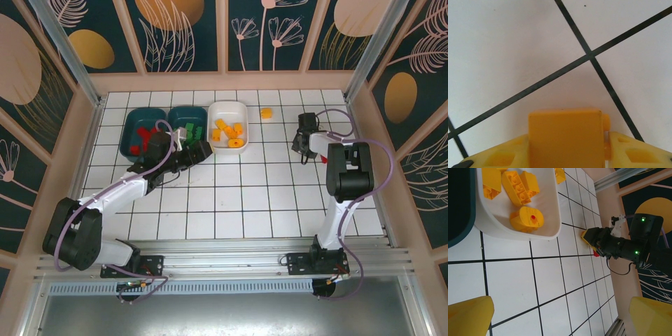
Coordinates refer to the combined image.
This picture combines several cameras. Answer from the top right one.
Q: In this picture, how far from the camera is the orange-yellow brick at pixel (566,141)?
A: 7.9 cm
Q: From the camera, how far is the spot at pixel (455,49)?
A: 10.7 cm
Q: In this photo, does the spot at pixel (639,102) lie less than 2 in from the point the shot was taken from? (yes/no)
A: No
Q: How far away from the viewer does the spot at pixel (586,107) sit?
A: 9.7 cm
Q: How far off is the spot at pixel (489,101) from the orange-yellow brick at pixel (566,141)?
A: 5.7 cm
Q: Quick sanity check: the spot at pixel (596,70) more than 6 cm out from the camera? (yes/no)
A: Yes
